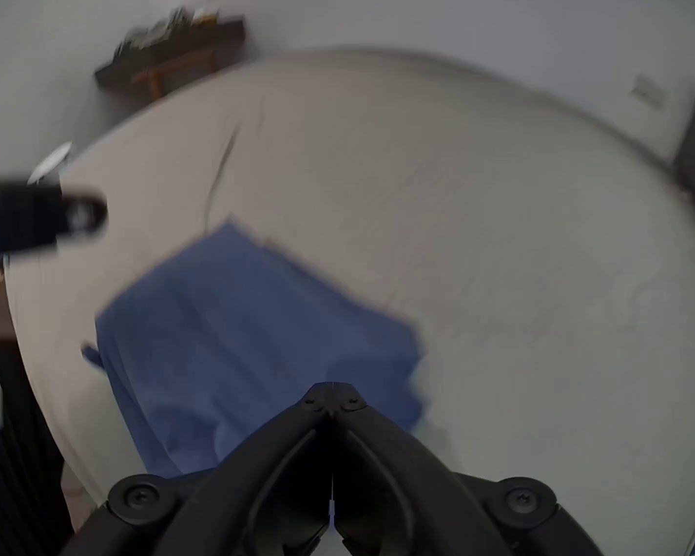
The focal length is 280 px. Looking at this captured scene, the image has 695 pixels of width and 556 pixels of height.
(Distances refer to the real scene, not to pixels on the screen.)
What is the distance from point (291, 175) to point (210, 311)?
217 millimetres

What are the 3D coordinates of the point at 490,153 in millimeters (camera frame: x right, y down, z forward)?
(240, -205, 391)

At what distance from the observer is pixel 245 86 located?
0.658 metres

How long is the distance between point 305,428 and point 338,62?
1.089 m

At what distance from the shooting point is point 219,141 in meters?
0.428

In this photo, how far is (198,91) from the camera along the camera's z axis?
69.0cm

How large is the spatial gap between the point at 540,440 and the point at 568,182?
41.3 cm

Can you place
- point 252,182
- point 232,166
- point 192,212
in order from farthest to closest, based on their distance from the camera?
point 232,166 → point 252,182 → point 192,212

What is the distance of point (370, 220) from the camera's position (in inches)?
11.53

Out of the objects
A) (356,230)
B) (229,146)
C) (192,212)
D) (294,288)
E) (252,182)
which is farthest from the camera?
(229,146)

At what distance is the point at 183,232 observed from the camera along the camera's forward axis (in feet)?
0.949

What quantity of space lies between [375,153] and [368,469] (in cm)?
39.4

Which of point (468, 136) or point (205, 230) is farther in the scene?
point (468, 136)

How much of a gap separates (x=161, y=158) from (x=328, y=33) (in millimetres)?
1136

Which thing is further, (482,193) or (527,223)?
(482,193)

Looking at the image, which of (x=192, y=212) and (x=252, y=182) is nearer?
(x=192, y=212)

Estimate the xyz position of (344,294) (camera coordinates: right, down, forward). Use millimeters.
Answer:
(-2, 14, 237)

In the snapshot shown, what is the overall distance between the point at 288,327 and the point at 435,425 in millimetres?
133

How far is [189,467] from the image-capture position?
14.1 centimetres

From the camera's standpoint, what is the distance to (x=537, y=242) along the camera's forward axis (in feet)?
0.898

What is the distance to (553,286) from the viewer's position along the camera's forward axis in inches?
9.40

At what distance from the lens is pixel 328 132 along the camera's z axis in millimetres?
424

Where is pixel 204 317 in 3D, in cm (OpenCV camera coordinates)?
(-11.9, 3.4, 21.1)
